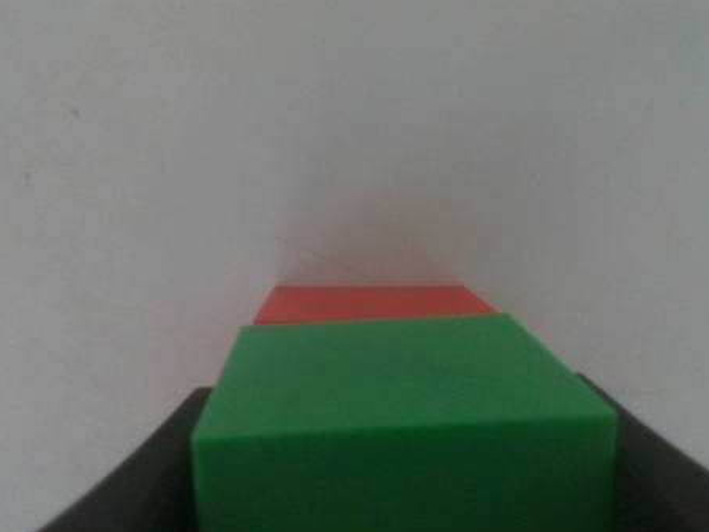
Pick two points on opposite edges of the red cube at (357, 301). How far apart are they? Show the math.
Real span ≈ 5.5 cm
Edge pixels: (262, 305), (478, 297)
Span in pixels = √((478 - 262)² + (305 - 297)²) = 216 px
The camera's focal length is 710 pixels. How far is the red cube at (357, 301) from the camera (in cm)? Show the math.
Depth = focal length · real span / span in pixels = 710 · 5.5 / 216 = 18.1 cm
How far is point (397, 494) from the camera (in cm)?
9.0
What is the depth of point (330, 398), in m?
0.10
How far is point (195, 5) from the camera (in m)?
0.18
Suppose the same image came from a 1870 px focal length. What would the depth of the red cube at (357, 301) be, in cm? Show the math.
Depth = focal length · real span / span in pixels = 1870 · 5.5 / 216 = 47.6 cm
